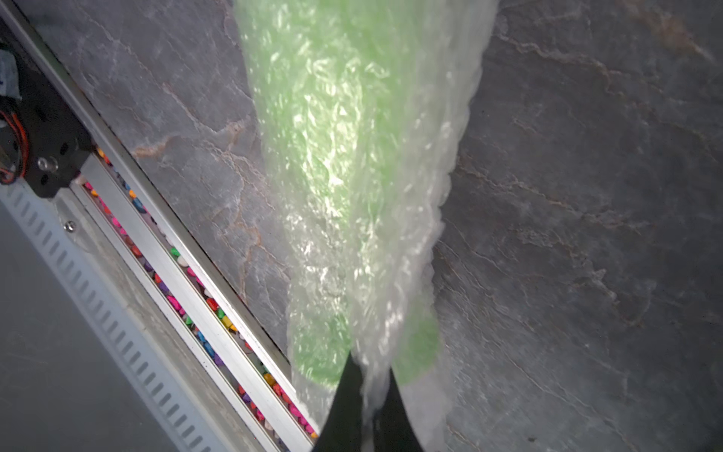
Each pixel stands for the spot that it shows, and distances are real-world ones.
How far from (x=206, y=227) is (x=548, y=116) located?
24.0 cm

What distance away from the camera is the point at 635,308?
0.14 meters

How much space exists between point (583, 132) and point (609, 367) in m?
0.13

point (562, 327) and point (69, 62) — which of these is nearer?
point (562, 327)

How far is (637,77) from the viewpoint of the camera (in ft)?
0.44

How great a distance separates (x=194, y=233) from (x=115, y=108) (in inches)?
4.49

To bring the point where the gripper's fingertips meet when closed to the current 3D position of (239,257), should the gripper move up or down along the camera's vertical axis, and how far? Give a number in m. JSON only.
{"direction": "up", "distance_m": 0.024}

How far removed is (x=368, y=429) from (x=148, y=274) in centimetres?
24.3

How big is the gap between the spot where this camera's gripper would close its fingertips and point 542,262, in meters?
0.12

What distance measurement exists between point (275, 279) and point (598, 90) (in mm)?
226

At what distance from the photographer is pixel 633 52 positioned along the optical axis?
5.25 inches

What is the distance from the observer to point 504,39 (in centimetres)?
14.4

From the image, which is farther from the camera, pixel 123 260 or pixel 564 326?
pixel 123 260

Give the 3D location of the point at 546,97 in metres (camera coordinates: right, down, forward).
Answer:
(0.103, -0.064, 0.143)

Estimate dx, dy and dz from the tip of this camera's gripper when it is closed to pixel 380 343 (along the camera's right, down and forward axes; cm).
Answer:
(0.5, -1.6, -2.0)

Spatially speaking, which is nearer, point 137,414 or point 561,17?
point 561,17

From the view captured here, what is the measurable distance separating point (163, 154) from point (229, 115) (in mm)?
66

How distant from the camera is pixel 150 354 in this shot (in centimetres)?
22.0

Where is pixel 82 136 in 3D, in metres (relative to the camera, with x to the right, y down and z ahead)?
(-0.230, -0.064, 0.207)

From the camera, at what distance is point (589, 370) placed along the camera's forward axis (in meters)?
0.15

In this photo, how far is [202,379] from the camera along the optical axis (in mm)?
214

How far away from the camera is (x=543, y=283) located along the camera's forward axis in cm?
15.2

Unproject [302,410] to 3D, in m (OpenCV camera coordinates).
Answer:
(-0.047, 0.138, 0.197)

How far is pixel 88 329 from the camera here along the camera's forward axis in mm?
231

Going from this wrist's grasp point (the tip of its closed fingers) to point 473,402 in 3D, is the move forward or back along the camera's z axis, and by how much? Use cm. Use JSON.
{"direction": "forward", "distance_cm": 7.1}

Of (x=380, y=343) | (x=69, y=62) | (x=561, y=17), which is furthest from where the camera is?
(x=69, y=62)

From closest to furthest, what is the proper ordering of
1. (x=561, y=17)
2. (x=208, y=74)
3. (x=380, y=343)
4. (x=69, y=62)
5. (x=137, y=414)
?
(x=380, y=343) < (x=561, y=17) < (x=208, y=74) < (x=69, y=62) < (x=137, y=414)
